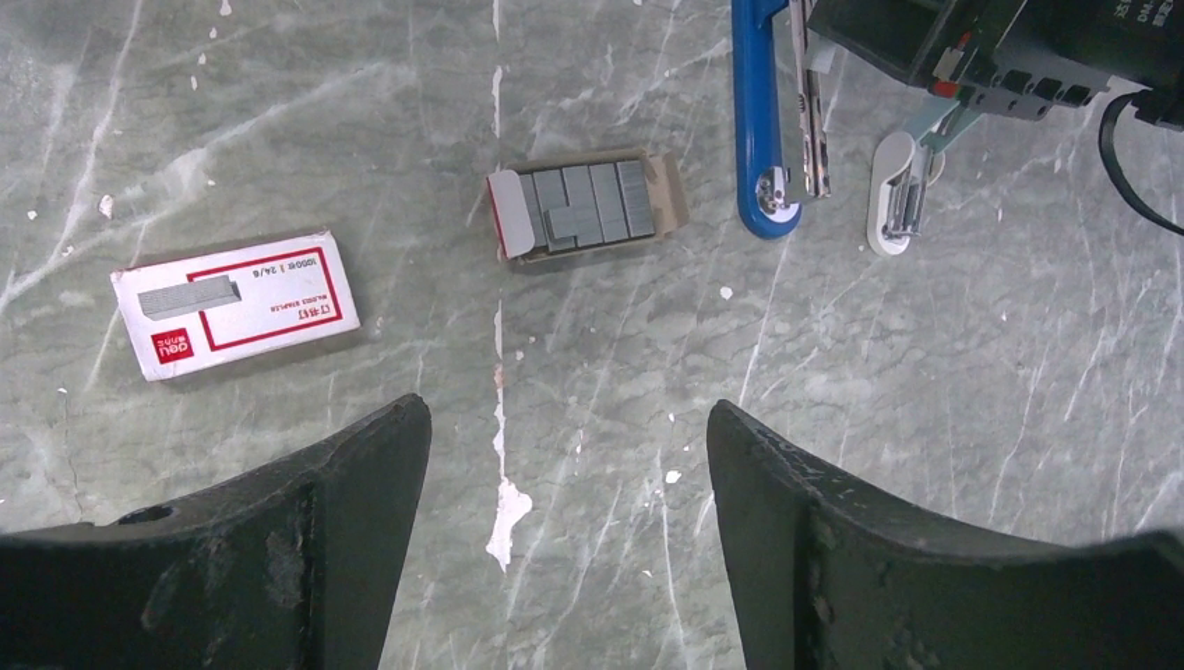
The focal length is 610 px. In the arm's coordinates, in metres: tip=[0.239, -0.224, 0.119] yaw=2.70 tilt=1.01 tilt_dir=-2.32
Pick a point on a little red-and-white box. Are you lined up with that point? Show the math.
Little red-and-white box: at (228, 306)
Going straight down, the gripper lands at: (460, 393)
Gap right in the picture ≈ -0.083 m
Gap up in the picture ≈ 0.030 m
Picture right, in the arm's axes = (cos(yaw), sin(yaw)) = (cos(2.70), sin(2.70)) = (-0.904, 0.427)
Picture up, in the arm's axes = (-sin(yaw), cos(yaw)) = (-0.427, -0.904)
Move = gap right · picture right + gap up · picture up = -0.083 · (-0.904, 0.427) + 0.030 · (-0.427, -0.904) = (0.062, -0.063) m
Target = tip + move = (0.239, -0.224) + (0.062, -0.063) = (0.301, -0.287) m
Length of the move = √(0.062² + (-0.063)²) = 0.088 m
Lined up (within 0.02 m)? 0.088 ≥ 0.02, so no
